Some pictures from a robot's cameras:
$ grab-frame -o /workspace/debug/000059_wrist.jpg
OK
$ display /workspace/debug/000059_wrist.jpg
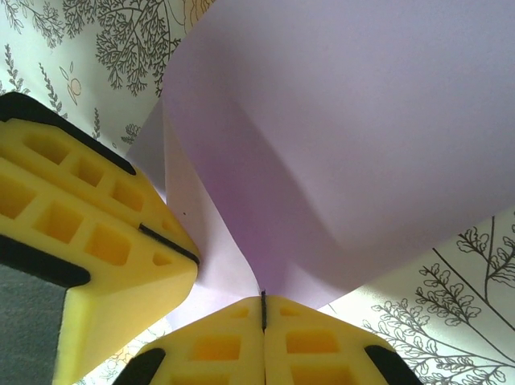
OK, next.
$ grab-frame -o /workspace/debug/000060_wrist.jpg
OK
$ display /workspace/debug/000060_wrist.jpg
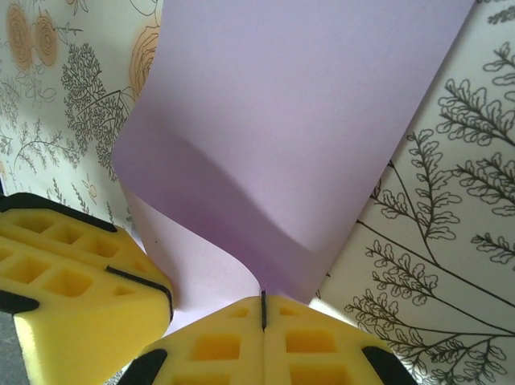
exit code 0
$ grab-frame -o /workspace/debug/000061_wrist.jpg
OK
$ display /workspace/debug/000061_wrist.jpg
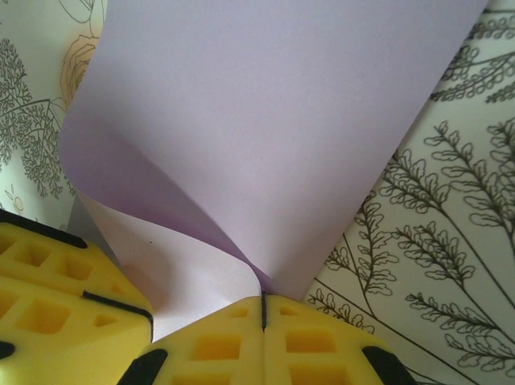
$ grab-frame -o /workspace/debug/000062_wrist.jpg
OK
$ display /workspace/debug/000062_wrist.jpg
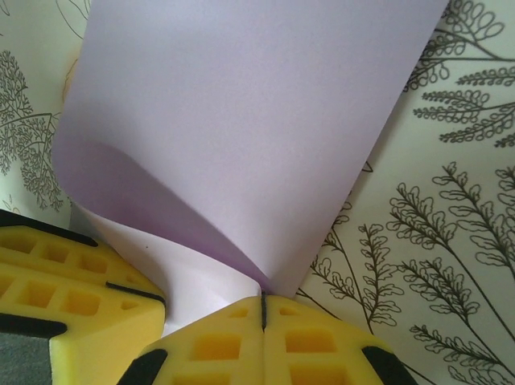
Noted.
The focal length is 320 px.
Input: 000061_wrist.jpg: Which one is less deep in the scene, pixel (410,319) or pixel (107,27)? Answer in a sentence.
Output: Between pixel (107,27) and pixel (410,319), the nearer to the camera turns out to be pixel (410,319).
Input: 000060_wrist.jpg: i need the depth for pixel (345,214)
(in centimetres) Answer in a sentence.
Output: Judging by eye, pixel (345,214) is 8.7 cm from the camera.
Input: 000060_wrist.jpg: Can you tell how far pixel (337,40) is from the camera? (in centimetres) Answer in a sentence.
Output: Measured from the camera, pixel (337,40) is 7.9 cm away.
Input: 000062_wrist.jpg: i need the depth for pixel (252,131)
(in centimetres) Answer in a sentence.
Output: The camera is separated from pixel (252,131) by 8.2 cm.
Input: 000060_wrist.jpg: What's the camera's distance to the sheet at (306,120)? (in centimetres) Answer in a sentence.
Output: Relative to the camera, the sheet at (306,120) sits at a depth of 8.8 cm.
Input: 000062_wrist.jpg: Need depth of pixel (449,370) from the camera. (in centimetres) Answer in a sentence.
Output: In camera coordinates, pixel (449,370) has a depth of 7.3 cm.
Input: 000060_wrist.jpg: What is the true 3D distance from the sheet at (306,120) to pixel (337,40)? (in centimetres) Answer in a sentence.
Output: The distance from the sheet at (306,120) to pixel (337,40) is 2.1 cm.
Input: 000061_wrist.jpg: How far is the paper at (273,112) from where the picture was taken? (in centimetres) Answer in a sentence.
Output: Along the camera's viewing axis, the paper at (273,112) is 7.9 cm out.
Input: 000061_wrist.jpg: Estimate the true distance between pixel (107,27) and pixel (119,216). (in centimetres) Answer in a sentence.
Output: A string stretched from pixel (107,27) to pixel (119,216) would measure 6.3 cm.
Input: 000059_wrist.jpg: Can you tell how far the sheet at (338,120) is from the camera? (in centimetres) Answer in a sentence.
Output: The distance between the lens and the sheet at (338,120) is 9.1 cm.
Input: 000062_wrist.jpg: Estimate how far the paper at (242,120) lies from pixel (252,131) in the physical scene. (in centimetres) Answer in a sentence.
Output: Measured in 3D, the distance from pixel (252,131) to the paper at (242,120) is 0.4 cm.
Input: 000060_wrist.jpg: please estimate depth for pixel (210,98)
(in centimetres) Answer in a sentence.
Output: Measured from the camera, pixel (210,98) is 10.7 cm away.
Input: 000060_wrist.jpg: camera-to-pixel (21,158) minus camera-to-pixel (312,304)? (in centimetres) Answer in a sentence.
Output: Compared with pixel (312,304), pixel (21,158) is farther from the lens by 14.6 cm.
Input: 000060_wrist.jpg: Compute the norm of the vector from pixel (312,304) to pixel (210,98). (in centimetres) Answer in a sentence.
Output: The distance separating pixel (312,304) and pixel (210,98) is roughly 7.7 cm.
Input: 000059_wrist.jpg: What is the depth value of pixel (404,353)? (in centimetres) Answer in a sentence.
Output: In camera coordinates, pixel (404,353) has a depth of 10.0 cm.
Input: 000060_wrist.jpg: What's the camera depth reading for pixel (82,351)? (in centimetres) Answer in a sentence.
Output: Along the camera's viewing axis, pixel (82,351) is 8.3 cm out.
